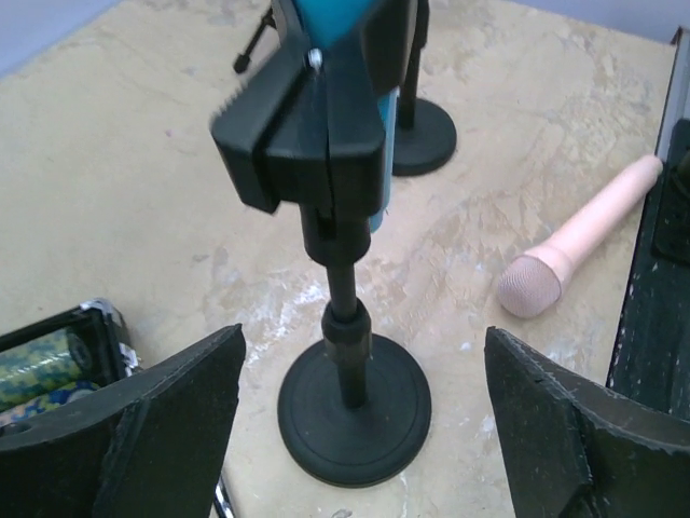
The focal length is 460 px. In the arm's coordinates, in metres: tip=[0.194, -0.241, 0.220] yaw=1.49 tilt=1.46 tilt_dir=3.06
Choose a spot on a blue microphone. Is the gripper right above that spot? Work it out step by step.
Blue microphone: at (322, 27)
Going straight down, the gripper lands at: (374, 469)
Gap right in the image ≈ -0.011 m
Gap up in the image ≈ 0.055 m
Image right, in the arm's axes = (cos(yaw), sin(yaw)) = (cos(1.49), sin(1.49)) = (0.081, 0.997)
Image up, in the arm's axes = (-sin(yaw), cos(yaw)) = (-0.997, 0.081)
Move = gap right × image right + gap up × image up = -0.011 × (0.081, 0.997) + 0.055 × (-0.997, 0.081) = (-0.056, -0.007) m
Goal = tip + move = (0.194, -0.241) + (-0.056, -0.007) = (0.138, -0.248) m
Length of the move = √((-0.056)² + (-0.007)²) = 0.056 m
Lined up (within 0.02 m)? 0.056 ≥ 0.02, so no
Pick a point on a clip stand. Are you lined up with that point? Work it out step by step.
Clip stand: at (427, 132)
Going straight down, the gripper lands at: (374, 469)
Gap right in the image ≈ 0.049 m
Gap up in the image ≈ 0.321 m
Image right, in the arm's axes = (cos(yaw), sin(yaw)) = (cos(1.49), sin(1.49)) = (0.081, 0.997)
Image up, in the arm's axes = (-sin(yaw), cos(yaw)) = (-0.997, 0.081)
Move = gap right × image right + gap up × image up = 0.049 × (0.081, 0.997) + 0.321 × (-0.997, 0.081) = (-0.316, 0.075) m
Goal = tip + move = (0.194, -0.241) + (-0.316, 0.075) = (-0.122, -0.166) m
Length of the move = √((-0.316)² + 0.075²) = 0.325 m
Lined up (within 0.02 m)? 0.325 ≥ 0.02, so no
